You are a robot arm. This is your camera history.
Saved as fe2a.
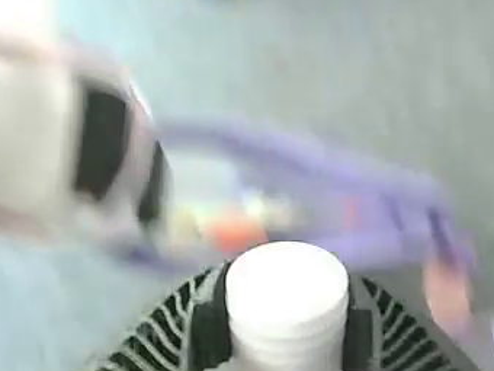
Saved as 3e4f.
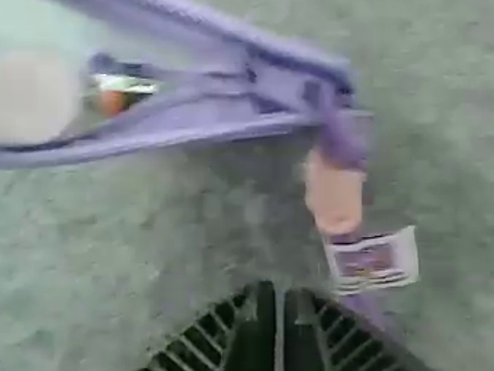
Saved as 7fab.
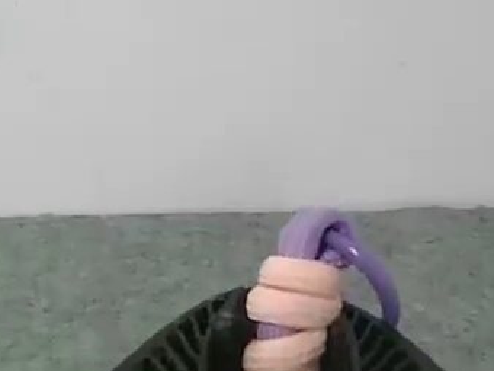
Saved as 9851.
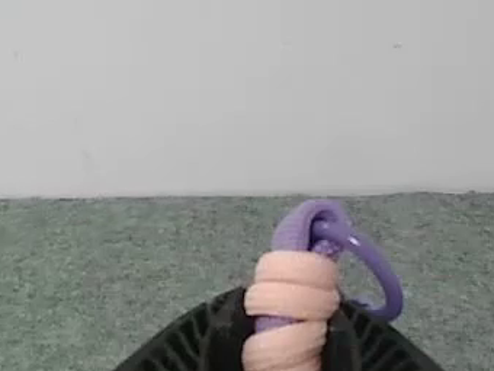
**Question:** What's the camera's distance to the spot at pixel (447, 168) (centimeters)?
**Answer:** about 50.6 cm

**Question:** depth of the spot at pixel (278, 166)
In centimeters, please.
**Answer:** about 52.1 cm

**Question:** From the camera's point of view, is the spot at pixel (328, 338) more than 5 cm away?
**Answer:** yep

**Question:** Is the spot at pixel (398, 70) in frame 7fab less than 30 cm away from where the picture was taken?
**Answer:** nope

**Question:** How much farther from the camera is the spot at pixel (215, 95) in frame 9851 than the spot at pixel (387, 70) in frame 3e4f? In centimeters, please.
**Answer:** 15.6 cm

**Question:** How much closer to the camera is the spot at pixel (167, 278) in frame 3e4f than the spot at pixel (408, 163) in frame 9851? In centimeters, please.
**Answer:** 21.2 cm

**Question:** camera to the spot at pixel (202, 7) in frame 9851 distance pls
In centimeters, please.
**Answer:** about 44.6 cm

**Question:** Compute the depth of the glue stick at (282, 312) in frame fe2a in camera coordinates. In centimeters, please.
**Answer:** about 11.5 cm

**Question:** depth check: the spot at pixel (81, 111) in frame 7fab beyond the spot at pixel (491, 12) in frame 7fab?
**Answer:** yep

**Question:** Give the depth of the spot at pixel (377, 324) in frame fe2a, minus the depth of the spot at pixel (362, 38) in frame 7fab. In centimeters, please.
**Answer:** -33.3 cm

